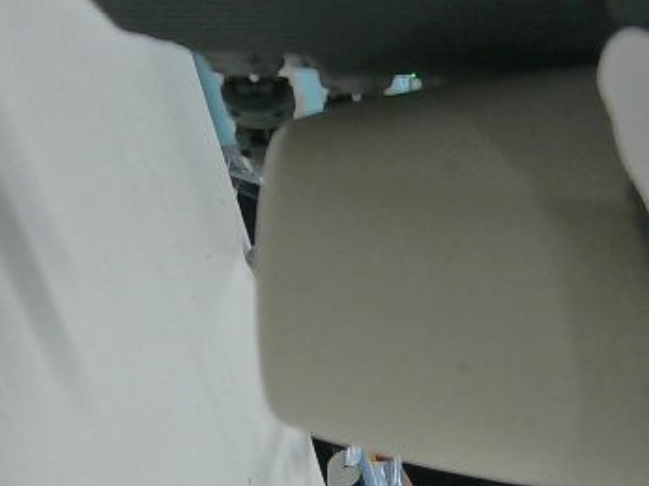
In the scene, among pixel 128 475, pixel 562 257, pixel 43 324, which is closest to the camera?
pixel 562 257

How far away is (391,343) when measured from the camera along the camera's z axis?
0.112 meters

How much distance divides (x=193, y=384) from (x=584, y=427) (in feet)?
1.089

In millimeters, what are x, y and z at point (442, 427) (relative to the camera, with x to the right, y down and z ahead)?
(16, 24, 113)

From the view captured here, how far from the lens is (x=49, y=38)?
1.129 ft

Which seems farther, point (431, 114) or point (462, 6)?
point (431, 114)

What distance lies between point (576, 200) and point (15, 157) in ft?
0.785

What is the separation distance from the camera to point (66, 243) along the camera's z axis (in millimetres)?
322

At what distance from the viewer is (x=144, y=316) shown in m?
0.377

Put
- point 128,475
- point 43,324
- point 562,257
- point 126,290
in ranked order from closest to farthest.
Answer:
point 562,257, point 43,324, point 128,475, point 126,290

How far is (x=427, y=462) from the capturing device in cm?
12.1

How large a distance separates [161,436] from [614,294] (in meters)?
0.297

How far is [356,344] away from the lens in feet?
0.375

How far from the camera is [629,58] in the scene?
0.077 meters

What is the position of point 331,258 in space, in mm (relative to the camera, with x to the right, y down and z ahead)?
(1, 2, 115)

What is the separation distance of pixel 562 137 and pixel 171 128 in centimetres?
37.7

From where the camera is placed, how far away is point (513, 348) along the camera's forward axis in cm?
10.5

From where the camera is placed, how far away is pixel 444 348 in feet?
0.356

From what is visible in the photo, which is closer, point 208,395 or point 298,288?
point 298,288

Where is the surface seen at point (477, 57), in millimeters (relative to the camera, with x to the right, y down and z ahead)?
(18, -22, 103)

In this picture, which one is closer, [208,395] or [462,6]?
[462,6]

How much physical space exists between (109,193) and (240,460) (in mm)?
173

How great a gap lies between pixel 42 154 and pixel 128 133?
0.287ft
